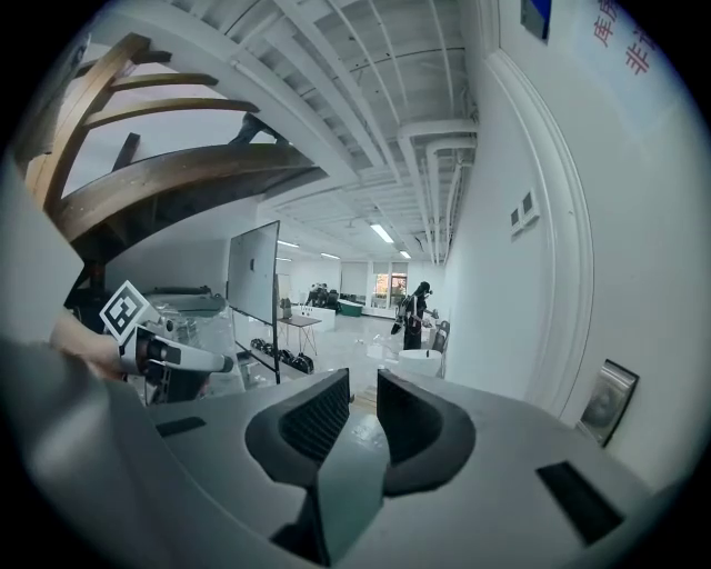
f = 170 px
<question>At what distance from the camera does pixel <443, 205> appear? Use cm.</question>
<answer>Pixel <443, 205> sits about 192.7 cm away.</answer>
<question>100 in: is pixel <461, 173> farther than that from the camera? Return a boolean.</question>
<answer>false</answer>
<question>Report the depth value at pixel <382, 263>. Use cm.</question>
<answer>Roughly 445.7 cm from the viewpoint.</answer>
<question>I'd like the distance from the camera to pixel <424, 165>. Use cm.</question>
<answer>The camera is 119.7 cm from pixel <424, 165>.</answer>
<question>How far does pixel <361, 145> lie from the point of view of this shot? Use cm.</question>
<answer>107.5 cm, roughly.</answer>
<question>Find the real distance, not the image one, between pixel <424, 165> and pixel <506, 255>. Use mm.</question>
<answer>It's about 1123 mm.</answer>
